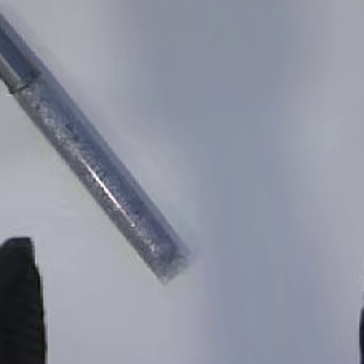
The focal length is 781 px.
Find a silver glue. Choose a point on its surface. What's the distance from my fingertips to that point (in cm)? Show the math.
Where the fingertips would meet: at (200, 257), depth ≈ 12.1 cm
Silver glue: at (79, 147), depth ≈ 30.2 cm
Forward = object depth - fingertip depth = 30.2 - 12.1 = 18.1 cm
Right of the fingertips ≈ -4.8 cm
Down from the fingertips ≈ -0.5 cm
Total distance = √(forward² + right² + down²) = √(18.1² + (-4.8)² + (-0.5)²) = 18.7 cm
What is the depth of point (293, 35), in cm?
31.8
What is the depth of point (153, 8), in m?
0.309
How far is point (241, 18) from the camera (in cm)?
31.4
